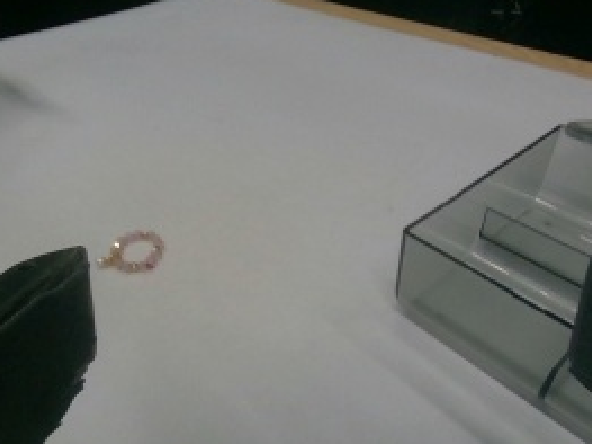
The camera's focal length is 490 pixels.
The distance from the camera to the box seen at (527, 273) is 214 mm.
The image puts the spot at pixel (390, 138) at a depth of 322 mm.
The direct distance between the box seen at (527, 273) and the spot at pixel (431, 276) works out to 66 mm.
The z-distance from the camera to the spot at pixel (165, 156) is 308 mm.
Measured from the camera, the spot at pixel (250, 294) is 213 mm away.
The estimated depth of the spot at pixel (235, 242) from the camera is 241 mm.
